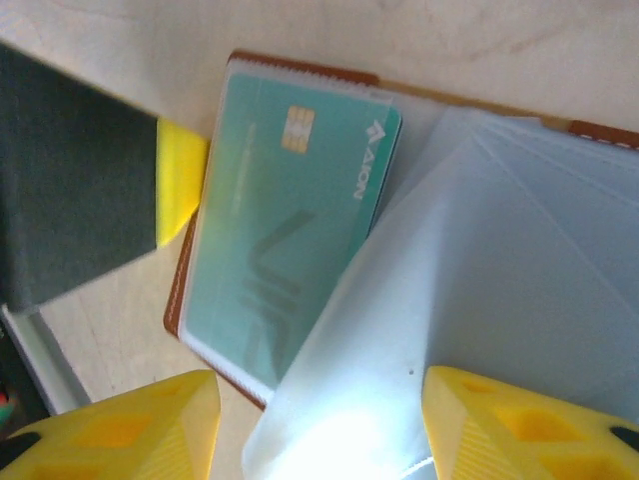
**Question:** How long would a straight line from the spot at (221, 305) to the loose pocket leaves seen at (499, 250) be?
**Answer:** 83 millimetres

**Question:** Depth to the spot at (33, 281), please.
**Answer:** 90 millimetres

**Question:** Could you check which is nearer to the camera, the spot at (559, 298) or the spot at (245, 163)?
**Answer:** the spot at (559, 298)

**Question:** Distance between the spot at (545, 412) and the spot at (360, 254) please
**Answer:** 50 millimetres

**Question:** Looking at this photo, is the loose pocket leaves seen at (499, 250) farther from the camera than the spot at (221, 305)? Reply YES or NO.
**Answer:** NO

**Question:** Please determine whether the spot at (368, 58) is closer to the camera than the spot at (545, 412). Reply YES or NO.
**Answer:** NO

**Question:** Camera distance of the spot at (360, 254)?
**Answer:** 99 millimetres

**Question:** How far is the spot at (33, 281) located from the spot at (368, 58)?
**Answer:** 99 millimetres

